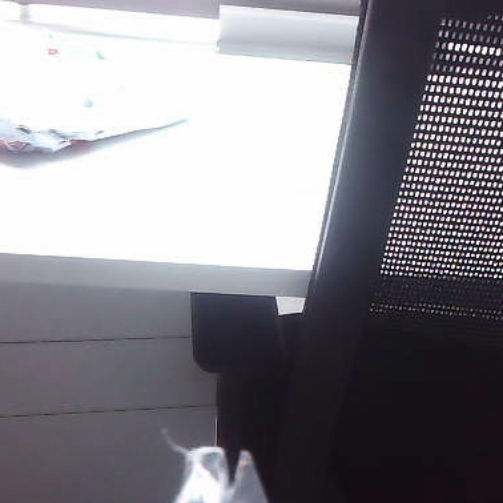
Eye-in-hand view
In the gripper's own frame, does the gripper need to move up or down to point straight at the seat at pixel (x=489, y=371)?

The gripper should go down.

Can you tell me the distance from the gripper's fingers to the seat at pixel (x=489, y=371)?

Estimated at 14.4 inches.

